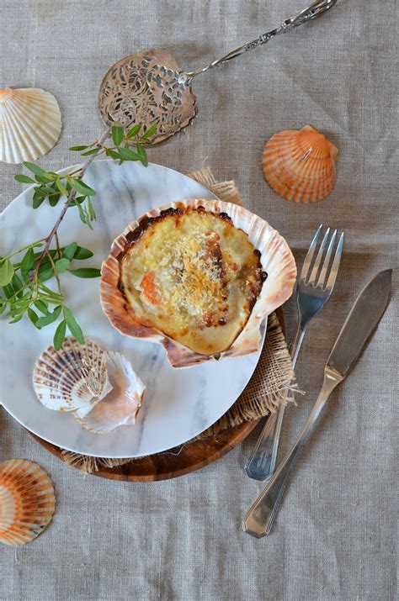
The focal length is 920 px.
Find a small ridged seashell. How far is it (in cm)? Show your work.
Position in the image: (71, 376)
Edge pixels: (36, 394), (106, 359)
Apparent size = √((106 - 36)² + (394 - 359)²) = 78 px
Physical size ≈ 5.1 cm
Depth = focal length · physical size / apparent size = 920 · 5.1 / 78 = 60.2 cm
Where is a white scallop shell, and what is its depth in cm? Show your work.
Position in the image: (116, 398)
Edge pixels: (101, 433), (130, 364)
Apparent size = √((130 - 101)² + (433 - 364)²) = 75 px
Physical size ≈ 5.0 cm
Depth = focal length · physical size / apparent size = 920 · 5.0 / 75 = 61.3 cm
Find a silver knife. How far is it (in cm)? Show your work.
Position in the image: (333, 377)
Edge pixels: (250, 534), (389, 269)
Apparent size = √((389 - 250)² + (534 - 269)²) = 299 px
Physical size ≈ 21.1 cm
Depth = focal length · physical size / apparent size = 920 · 21.1 / 299 = 64.9 cm
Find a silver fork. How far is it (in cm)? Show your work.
Position in the image: (308, 309)
Edge pixels: (258, 478), (328, 229)
Apparent size = √((328 - 258)² + (478 - 229)²) = 259 px
Physical size ≈ 18.2 cm
Depth = focal length · physical size / apparent size = 920 · 18.2 / 259 = 64.6 cm
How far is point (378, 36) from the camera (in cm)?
65.9
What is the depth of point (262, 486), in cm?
64.8
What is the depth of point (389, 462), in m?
0.653
